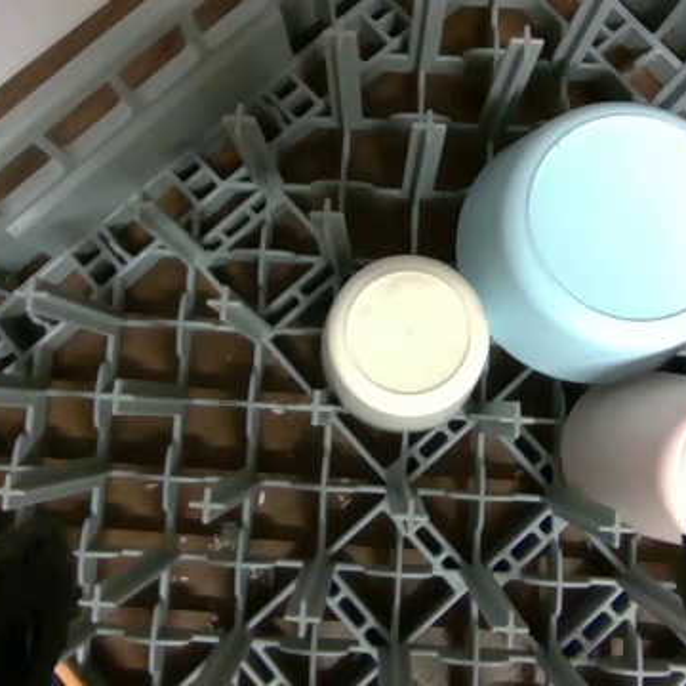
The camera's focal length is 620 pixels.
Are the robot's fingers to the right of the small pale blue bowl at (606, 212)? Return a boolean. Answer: false
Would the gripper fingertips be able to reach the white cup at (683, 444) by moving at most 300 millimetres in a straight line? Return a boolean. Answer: true
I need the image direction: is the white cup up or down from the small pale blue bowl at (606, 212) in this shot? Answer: down
